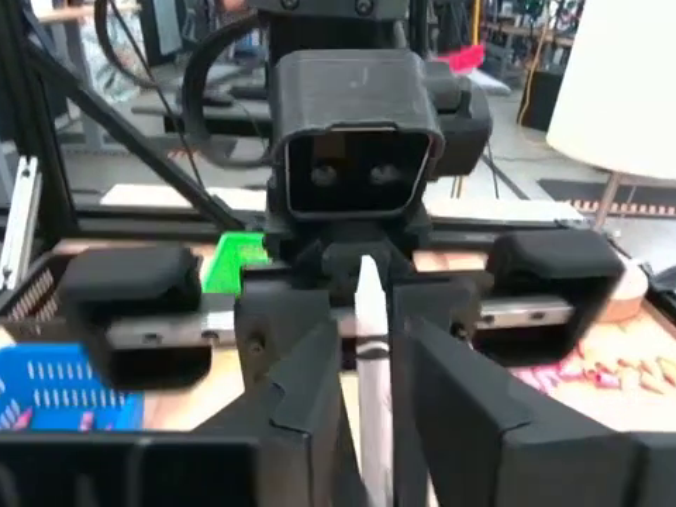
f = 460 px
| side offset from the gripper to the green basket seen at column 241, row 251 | left by 4.4 in |
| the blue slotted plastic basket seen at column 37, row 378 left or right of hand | left |
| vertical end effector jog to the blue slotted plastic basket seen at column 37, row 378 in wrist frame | down by 5.9 in |
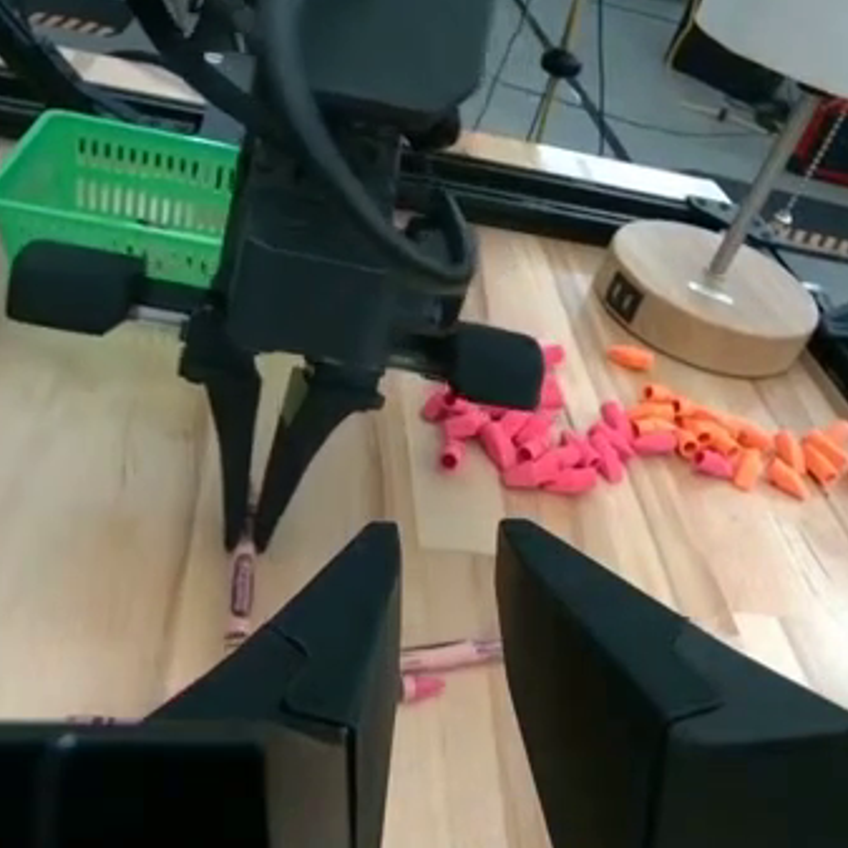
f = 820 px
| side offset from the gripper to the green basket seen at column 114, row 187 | left by 6.6 in |
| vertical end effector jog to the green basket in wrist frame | up by 0.4 in |
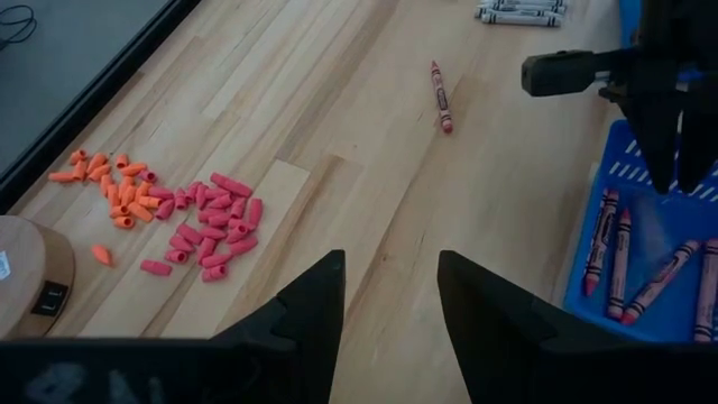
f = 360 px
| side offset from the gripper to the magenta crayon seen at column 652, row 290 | right by 7.8 in |
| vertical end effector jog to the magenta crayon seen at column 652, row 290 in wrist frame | down by 3.5 in |
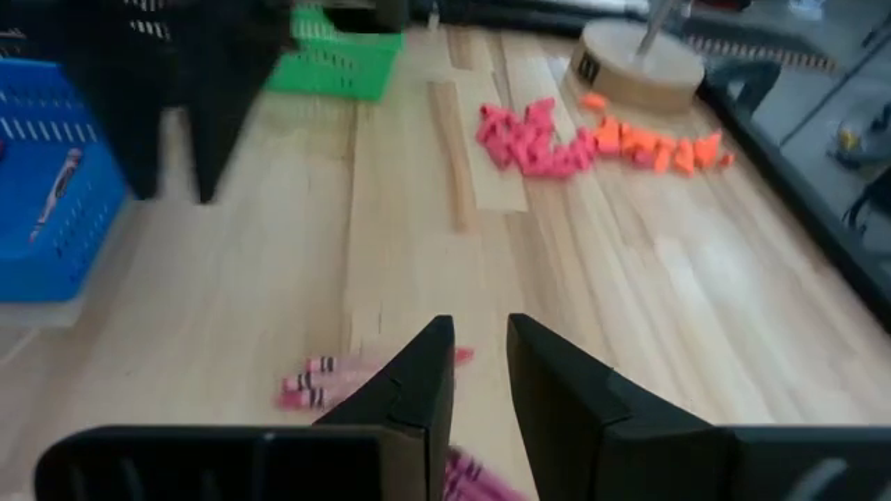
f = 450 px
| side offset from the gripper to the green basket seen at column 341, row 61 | left by 3.8 in |
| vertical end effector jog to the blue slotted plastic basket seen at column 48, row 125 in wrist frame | up by 1.2 in |
